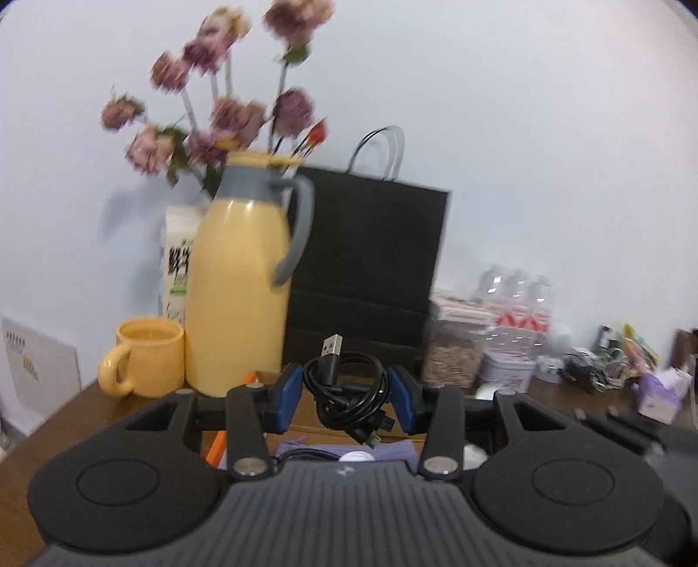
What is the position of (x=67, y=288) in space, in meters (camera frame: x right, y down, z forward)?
(-0.712, -0.009, 0.604)

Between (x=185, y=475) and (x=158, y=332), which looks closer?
(x=185, y=475)

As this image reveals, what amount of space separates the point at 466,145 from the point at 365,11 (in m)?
0.378

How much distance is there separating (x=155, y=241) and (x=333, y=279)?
0.400m

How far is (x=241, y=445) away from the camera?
0.065 meters

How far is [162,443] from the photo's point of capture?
6.0cm

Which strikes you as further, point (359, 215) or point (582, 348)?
point (582, 348)

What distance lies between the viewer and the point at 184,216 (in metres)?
0.440

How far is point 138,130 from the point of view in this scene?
21.48 inches

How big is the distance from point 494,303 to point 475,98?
1.417ft

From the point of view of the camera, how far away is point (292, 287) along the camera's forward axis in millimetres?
519

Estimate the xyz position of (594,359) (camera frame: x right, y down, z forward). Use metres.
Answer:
(0.598, 0.163, 0.605)

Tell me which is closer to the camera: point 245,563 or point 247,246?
point 245,563

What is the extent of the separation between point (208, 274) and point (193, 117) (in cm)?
41.4

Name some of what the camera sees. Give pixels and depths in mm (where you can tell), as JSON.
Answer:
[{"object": "yellow mug", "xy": [145, 357], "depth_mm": 329}, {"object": "yellow thermos jug", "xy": [242, 284], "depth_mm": 363}, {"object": "black paper bag", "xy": [371, 271], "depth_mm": 514}, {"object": "coiled black USB cable", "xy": [349, 392]}, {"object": "open cardboard box", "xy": [305, 428], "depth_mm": 352}]

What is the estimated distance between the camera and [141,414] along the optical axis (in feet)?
0.244

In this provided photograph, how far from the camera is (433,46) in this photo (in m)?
0.531

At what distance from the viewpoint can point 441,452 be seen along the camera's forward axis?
0.063 meters
